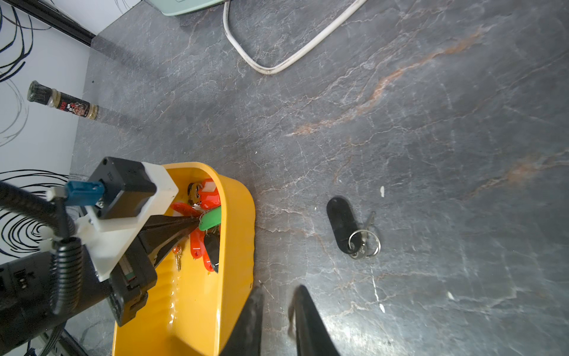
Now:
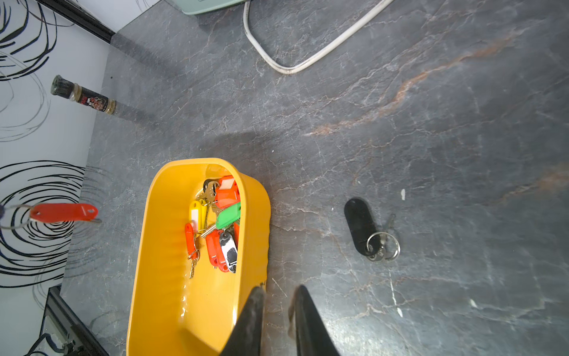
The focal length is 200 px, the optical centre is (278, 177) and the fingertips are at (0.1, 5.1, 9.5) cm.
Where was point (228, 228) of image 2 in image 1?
[212, 230]
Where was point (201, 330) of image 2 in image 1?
[189, 336]
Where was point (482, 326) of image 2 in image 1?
[459, 318]
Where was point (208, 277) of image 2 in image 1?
[196, 282]
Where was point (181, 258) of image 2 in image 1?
[168, 264]
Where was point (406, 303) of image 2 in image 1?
[387, 299]
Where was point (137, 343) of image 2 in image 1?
[123, 354]
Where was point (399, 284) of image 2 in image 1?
[381, 280]
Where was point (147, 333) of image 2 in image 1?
[134, 343]
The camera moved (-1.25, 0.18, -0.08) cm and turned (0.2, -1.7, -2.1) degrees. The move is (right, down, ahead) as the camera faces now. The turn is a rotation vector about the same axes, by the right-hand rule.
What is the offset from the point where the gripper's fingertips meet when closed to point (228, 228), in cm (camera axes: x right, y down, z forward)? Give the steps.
Same point in image 1: (212, 230)
Lens distortion: small, but non-square pixels can throw off triangulation
Depth ≈ 25.4 cm
Right of the camera ≈ -6.4 cm
Down from the camera ≈ 6.1 cm
From the fingertips = (right, down, depth) - fingertips = (-6.4, 6.1, 25.4) - (0.1, 5.1, 9.5) = (-6.5, 1.0, 15.9) cm
Would closing now pinch that exact spot? no
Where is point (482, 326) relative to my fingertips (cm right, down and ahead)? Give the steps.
Same point in image 1: (459, 318)
Lens distortion: small
Corrected for the turn = (459, 318) rotated by (-0.2, 1.7, 2.1) degrees = (465, 330)
Parallax in x = 465 - 482 = -17 px
Pixels from centre = 465 - 278 = 187 px
Depth = (focal length · move right - pixels from centre · move ahead) / parallax = (200 · (-1.25) - 187 · (-0.08)) / (-17) = (-250 - (-14.96)) / (-17) = -235.04 / (-17) = 13.8 cm
Right of the camera ≈ 14.1 cm
Down from the camera ≈ 9.7 cm
From the fingertips = (right, down, depth) - fingertips = (14.1, 9.7, 13.8) - (0.1, 5.1, 9.5) = (14.0, 4.6, 4.3) cm
Would closing now pinch that exact spot? no
